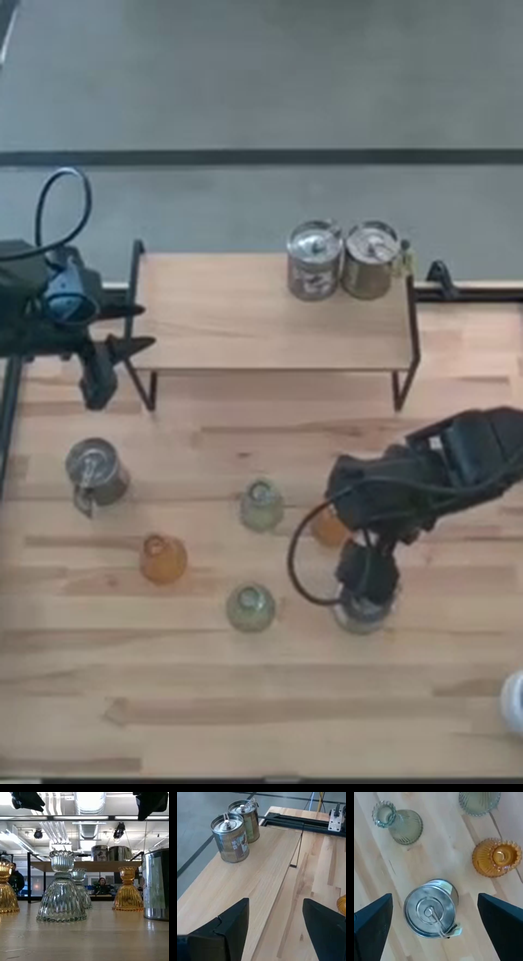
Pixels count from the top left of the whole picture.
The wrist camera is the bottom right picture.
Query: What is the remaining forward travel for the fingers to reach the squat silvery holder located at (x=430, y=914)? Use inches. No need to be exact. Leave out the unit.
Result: 3
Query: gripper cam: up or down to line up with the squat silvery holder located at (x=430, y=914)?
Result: down
